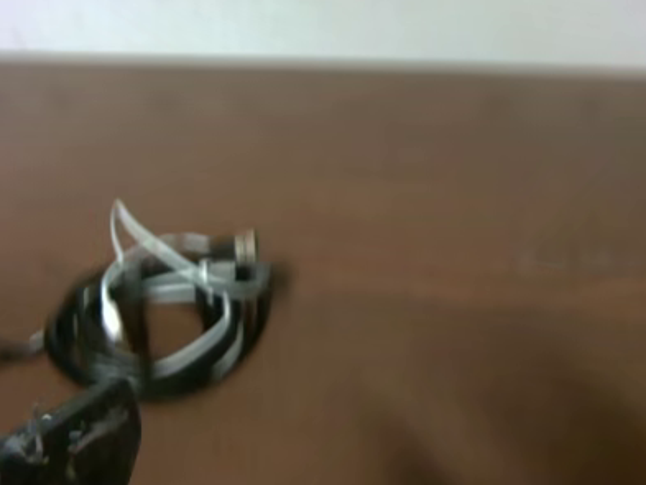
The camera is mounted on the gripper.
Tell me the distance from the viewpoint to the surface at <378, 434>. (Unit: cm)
Around 24.5 centimetres.
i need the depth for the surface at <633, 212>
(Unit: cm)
The camera is 33.9 centimetres from the surface at <633, 212>.
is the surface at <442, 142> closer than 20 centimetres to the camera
no
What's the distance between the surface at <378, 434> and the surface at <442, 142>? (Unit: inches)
About 10.5 inches apart.
